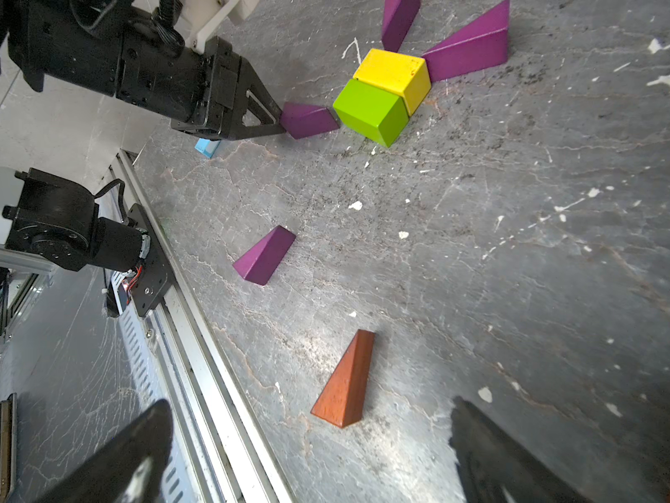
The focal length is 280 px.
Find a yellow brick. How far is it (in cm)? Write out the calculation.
Position in the image: (394, 72)
Edges: (367, 54), (426, 94)
Apparent size = sqrt((426 - 367)**2 + (94 - 54)**2) = 71 px
True size ~ 6.4 cm
Distance = focal length * true size / apparent size = 280 * 6.4 / 71 = 25.2 cm
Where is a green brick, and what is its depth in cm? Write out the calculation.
Position in the image: (372, 110)
Edges: (340, 93), (403, 127)
Apparent size = sqrt((403 - 340)**2 + (127 - 93)**2) = 72 px
True size ~ 6.6 cm
Distance = focal length * true size / apparent size = 280 * 6.6 / 72 = 25.7 cm
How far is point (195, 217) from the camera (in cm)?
38.3
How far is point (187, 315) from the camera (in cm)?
34.1
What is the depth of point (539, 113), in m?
0.198
